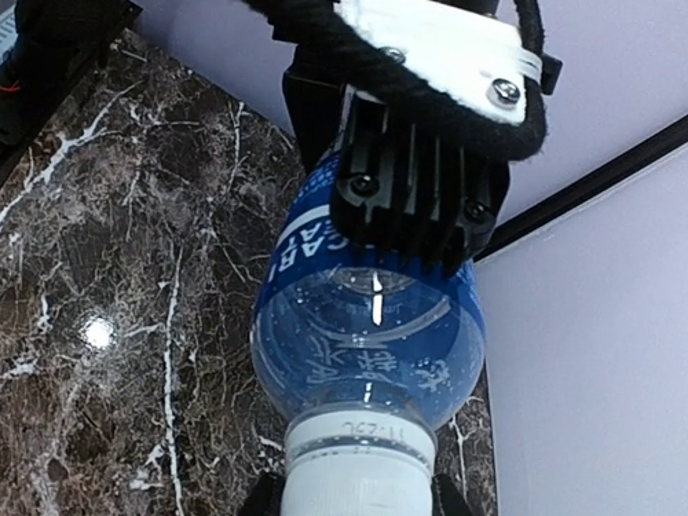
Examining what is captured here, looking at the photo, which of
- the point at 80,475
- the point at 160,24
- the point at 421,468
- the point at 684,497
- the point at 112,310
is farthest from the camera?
the point at 160,24

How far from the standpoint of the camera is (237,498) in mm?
363

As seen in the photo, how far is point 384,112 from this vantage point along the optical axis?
89mm

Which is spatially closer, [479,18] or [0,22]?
[479,18]

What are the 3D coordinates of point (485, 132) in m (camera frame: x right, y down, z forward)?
(0.023, -0.020, 0.072)

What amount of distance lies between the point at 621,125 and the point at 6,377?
853 mm

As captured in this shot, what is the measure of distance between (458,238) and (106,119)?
46.5cm

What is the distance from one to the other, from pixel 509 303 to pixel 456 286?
75.4 centimetres

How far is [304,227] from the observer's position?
4.16 inches

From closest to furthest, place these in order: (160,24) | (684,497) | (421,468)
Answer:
(421,468), (684,497), (160,24)

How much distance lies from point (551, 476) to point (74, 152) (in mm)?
720

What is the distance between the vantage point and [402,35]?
91 millimetres

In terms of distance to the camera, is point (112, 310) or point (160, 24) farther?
point (160, 24)

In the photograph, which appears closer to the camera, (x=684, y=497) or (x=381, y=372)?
(x=381, y=372)

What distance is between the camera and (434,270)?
9.6 centimetres

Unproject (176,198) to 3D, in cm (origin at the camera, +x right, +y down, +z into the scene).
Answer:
(-17.2, -6.1, 46.3)

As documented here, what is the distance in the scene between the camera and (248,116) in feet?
1.99

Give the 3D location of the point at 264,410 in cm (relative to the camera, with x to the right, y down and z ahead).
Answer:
(-7.5, 14.4, 42.6)

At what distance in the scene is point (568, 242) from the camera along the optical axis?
75.7 centimetres

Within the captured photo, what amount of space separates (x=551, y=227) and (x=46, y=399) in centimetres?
80.0

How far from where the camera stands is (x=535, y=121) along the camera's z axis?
8.4 cm

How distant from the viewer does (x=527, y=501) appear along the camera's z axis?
0.59 meters

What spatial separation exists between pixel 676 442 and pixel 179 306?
24.17 inches
